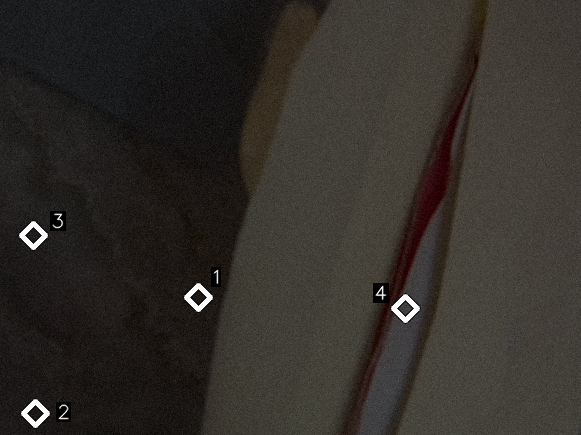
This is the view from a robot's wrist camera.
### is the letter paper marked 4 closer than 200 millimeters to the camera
yep

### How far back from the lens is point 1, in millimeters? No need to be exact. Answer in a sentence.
The depth is 130 millimeters.

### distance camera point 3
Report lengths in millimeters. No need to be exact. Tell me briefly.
Close to 109 millimeters.

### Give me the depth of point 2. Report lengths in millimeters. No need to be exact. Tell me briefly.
111 millimeters from the camera.

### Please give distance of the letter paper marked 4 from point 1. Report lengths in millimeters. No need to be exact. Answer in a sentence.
My estimate is 59 millimeters.

